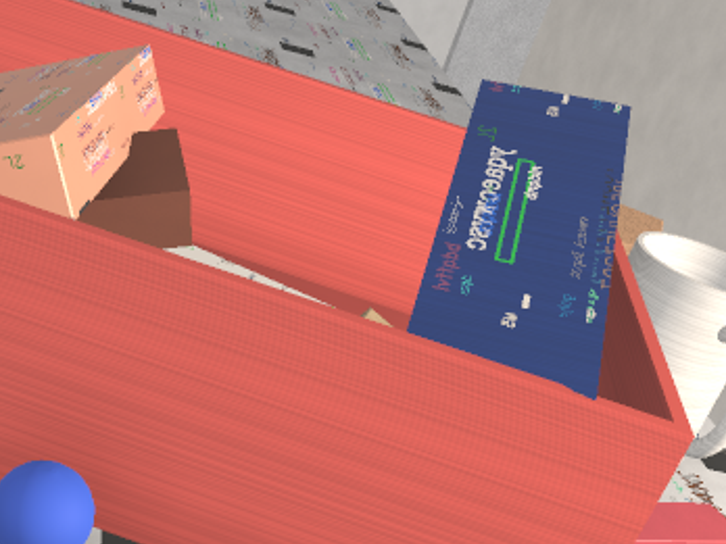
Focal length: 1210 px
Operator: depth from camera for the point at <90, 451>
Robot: The camera is separated from the point at <90, 451> by 0.448 m.
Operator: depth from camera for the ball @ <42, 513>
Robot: The camera is separated from the ball @ <42, 513> by 0.409 m.
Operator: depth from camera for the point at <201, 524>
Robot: The camera is separated from the point at <201, 524> by 0.457 m.
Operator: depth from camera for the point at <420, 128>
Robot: The camera is separated from the point at <420, 128> by 0.697 m.
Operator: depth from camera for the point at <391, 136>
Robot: The camera is separated from the point at <391, 136> by 0.700 m.
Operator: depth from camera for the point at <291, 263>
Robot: The camera is separated from the point at <291, 263> by 0.732 m.
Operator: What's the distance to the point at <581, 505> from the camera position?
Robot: From the viewpoint of this photo, the point at <581, 505> is 0.443 m away.
